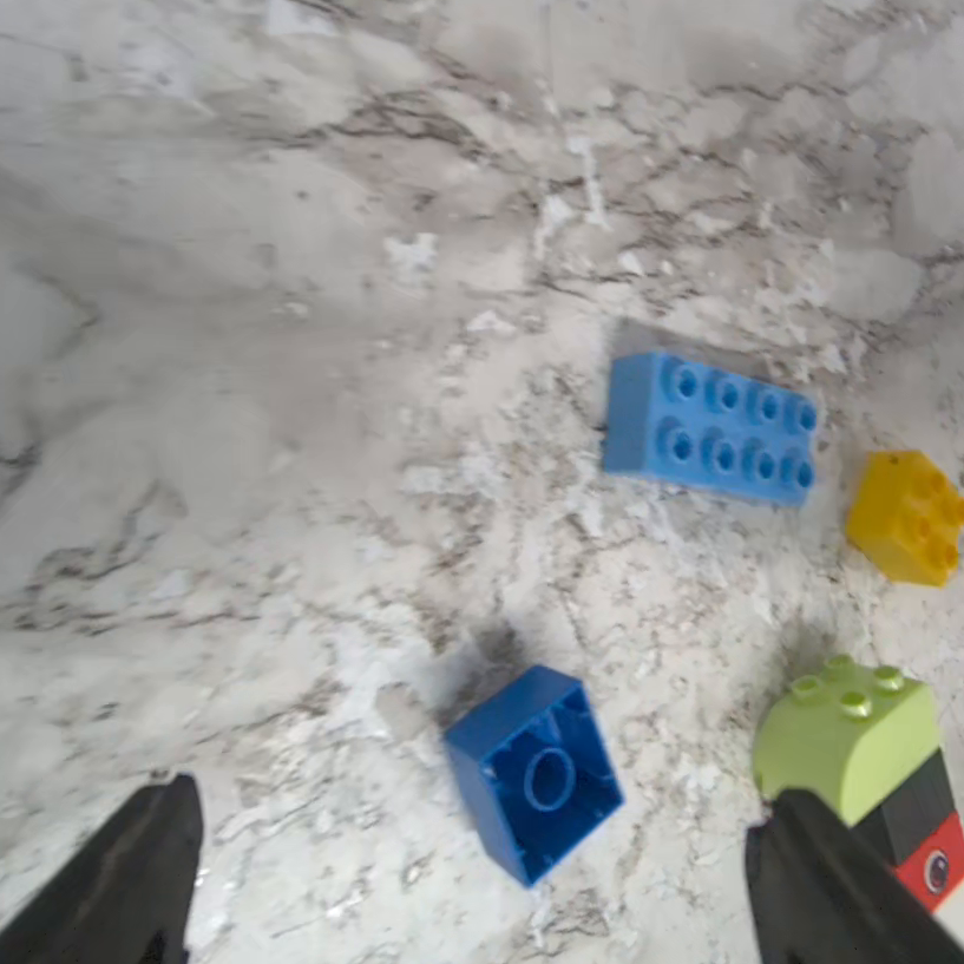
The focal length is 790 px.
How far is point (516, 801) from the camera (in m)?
0.187
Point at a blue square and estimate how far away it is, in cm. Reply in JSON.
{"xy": [540, 789], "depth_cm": 19.3}
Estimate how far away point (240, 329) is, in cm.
18.3
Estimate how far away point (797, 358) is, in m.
0.276
